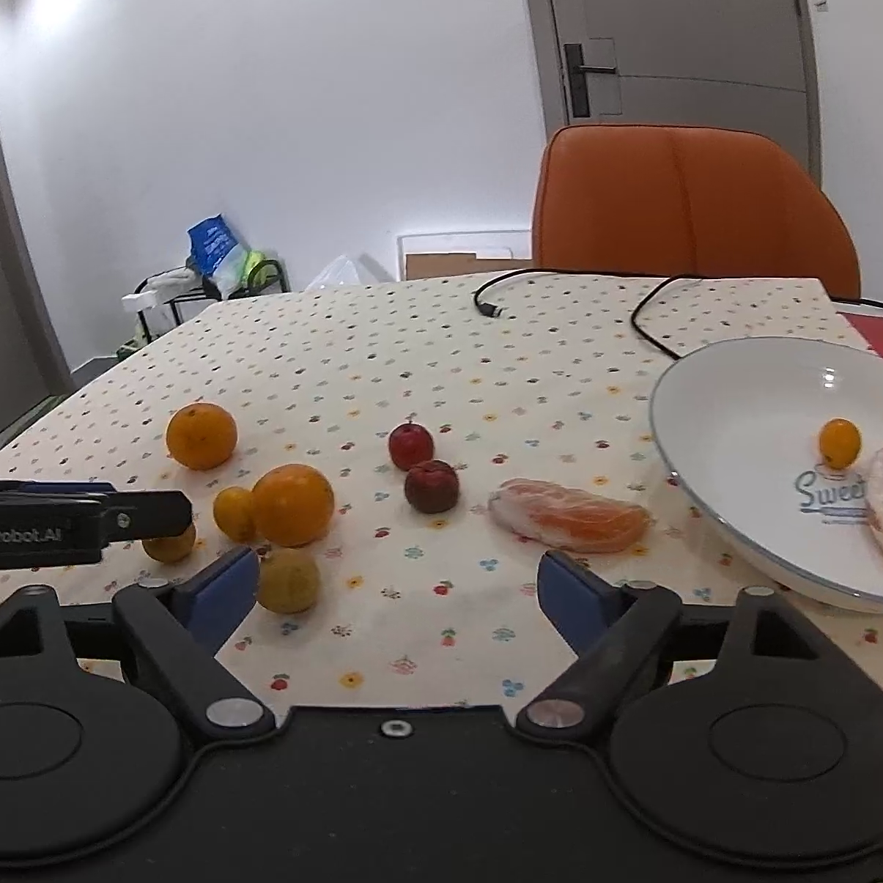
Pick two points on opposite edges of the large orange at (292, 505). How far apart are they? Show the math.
Actual size ≈ 3.7 cm
Edges: (254, 508), (334, 503)
Size in the image = √((334 − 254)² + (508 − 503)²) = 80 px
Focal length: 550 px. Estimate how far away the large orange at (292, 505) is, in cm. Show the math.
Distance from the camera = focal length × actual size / size in the image = 550 × 3.7 / 80 = 25.4 cm
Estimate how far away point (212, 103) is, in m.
1.71
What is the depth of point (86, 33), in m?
1.63
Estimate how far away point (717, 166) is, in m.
0.57
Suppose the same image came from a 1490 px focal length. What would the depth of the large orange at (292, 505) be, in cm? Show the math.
Distance from the camera = focal length × actual size / size in the image = 1490 × 3.7 / 80 = 68.9 cm
